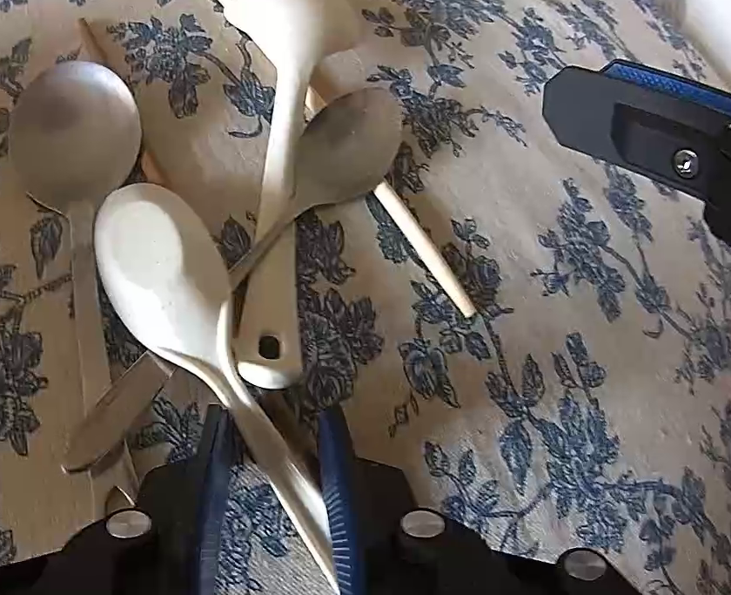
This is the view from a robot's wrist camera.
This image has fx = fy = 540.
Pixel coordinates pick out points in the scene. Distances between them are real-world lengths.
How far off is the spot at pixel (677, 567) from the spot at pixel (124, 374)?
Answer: 186 mm
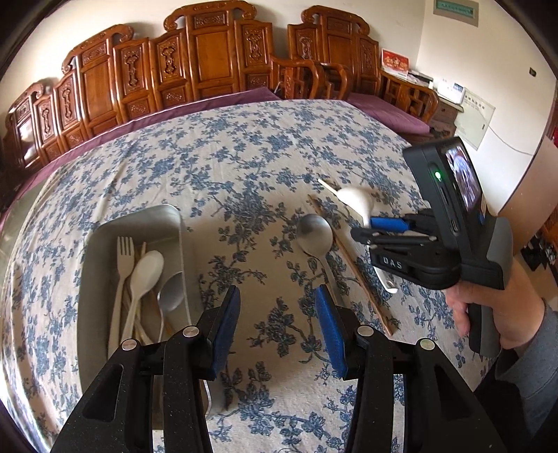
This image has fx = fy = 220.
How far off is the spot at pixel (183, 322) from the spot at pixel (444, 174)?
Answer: 246 mm
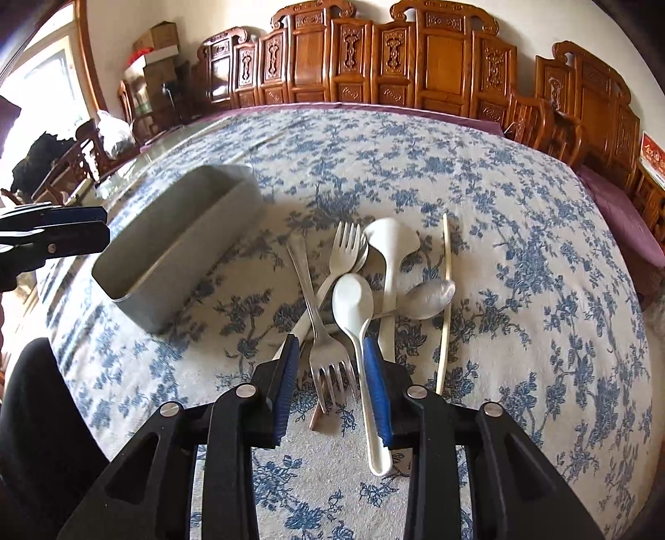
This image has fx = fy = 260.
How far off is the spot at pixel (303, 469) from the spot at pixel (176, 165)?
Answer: 617 mm
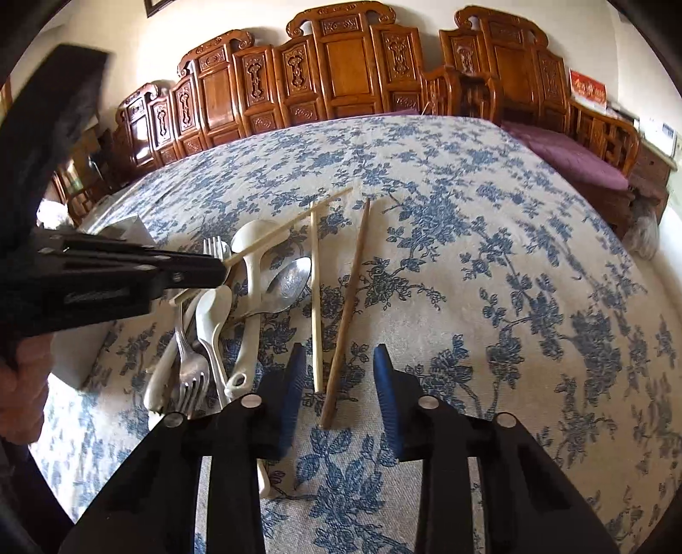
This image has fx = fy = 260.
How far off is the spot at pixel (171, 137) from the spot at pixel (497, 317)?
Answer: 1805 mm
